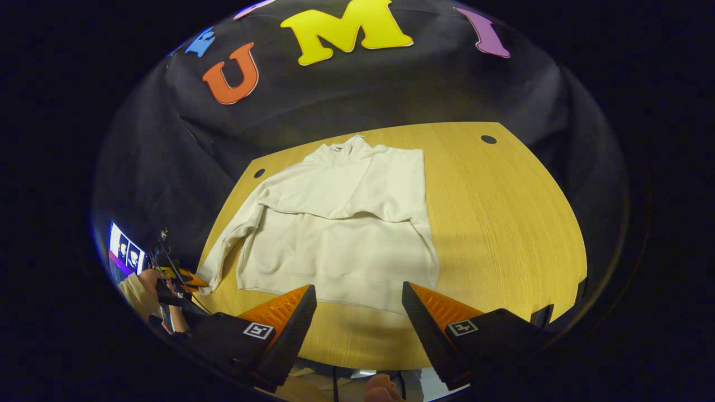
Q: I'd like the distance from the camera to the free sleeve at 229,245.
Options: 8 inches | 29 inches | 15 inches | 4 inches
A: 15 inches
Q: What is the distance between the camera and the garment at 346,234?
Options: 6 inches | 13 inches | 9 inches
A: 13 inches
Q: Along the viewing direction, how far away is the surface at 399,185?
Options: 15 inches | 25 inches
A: 15 inches
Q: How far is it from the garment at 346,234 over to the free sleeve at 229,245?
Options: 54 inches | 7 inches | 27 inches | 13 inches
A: 13 inches
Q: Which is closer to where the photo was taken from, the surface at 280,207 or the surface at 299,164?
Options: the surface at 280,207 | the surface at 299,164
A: the surface at 280,207
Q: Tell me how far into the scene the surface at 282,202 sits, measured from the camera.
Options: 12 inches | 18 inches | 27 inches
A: 18 inches
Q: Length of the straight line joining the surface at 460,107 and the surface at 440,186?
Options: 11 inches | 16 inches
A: 16 inches
